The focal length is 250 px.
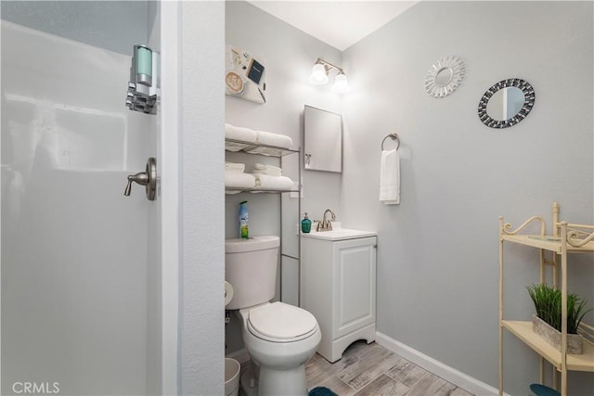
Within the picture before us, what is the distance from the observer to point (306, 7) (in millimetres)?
1786

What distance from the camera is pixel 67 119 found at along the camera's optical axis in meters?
1.14

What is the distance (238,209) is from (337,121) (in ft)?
3.90

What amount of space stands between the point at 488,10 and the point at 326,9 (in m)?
1.00

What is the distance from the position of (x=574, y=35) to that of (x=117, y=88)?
216 centimetres

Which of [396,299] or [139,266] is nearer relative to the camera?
[139,266]

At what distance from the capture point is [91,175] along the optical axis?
46.6 inches

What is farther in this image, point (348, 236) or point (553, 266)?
point (348, 236)

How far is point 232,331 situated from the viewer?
1626 mm

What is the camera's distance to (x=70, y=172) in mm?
1146

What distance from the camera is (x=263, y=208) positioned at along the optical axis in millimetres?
1788

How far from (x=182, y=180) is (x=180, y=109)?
0.17 metres

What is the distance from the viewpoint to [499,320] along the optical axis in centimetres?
121

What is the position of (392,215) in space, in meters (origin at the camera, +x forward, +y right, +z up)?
(1.83, 0.70, -0.13)

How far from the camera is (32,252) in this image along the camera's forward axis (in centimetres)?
108

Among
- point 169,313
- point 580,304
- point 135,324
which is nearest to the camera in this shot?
point 169,313

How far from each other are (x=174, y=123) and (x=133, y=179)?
34 cm

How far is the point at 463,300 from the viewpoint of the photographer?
1461mm

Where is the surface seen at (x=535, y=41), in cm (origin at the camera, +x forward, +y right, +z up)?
(123, 118, 78)

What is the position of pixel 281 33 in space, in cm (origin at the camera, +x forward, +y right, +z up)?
(192, -12, 127)

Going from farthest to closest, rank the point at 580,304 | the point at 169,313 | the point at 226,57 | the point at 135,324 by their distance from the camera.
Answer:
1. the point at 226,57
2. the point at 135,324
3. the point at 580,304
4. the point at 169,313

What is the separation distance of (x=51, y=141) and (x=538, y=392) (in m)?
2.43

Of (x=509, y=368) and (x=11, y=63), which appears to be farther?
(x=509, y=368)
